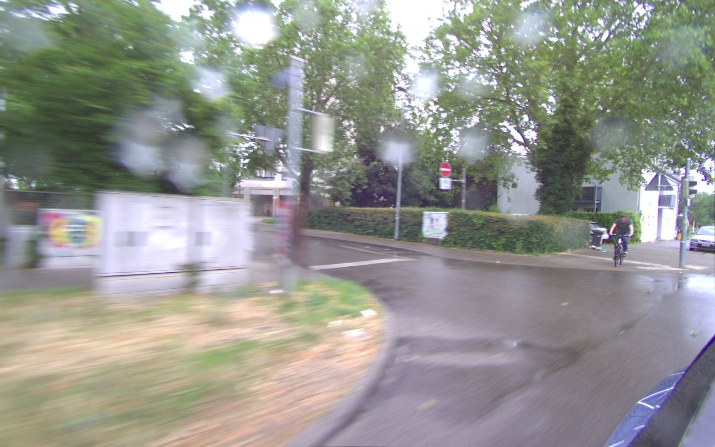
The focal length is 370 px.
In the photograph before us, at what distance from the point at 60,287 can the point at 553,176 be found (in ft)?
65.0

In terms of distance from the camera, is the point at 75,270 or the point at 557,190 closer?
the point at 75,270

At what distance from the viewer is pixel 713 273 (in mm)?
11392

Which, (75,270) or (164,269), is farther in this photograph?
(75,270)

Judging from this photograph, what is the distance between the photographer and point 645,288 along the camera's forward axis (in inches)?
319

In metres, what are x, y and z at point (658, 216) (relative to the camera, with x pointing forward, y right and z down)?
(30.08, 24.89, -0.18)

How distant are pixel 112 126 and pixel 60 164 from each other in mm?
1401

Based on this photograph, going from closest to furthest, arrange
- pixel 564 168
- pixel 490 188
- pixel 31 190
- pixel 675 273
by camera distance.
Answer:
1. pixel 31 190
2. pixel 675 273
3. pixel 564 168
4. pixel 490 188

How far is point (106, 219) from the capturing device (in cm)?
478

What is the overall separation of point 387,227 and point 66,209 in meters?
14.2

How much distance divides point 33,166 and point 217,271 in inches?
172

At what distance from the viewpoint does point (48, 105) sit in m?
6.55

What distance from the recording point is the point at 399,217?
18.2 meters

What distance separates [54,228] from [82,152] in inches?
58.1

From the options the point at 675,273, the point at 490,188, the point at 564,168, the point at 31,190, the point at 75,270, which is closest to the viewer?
the point at 75,270

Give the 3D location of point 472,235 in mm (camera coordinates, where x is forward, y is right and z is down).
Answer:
(15094, 4897, 661)

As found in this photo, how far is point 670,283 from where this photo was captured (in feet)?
29.5

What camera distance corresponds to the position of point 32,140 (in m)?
6.73

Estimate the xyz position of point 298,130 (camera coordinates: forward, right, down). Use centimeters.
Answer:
(567, -83, -131)

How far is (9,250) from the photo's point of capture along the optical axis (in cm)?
663

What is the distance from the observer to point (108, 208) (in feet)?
15.9

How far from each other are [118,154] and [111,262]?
354 centimetres

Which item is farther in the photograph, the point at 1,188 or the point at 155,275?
the point at 1,188
